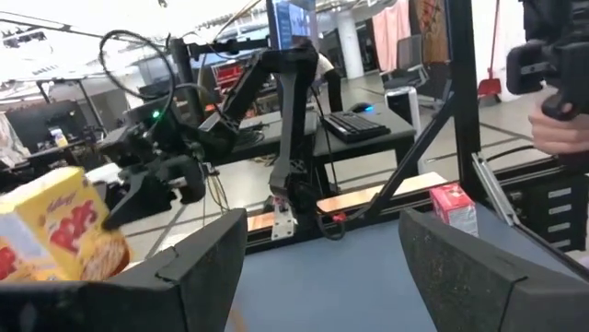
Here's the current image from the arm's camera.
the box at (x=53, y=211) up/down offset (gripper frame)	Down 3.0in.
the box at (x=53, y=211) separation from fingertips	11.4in.
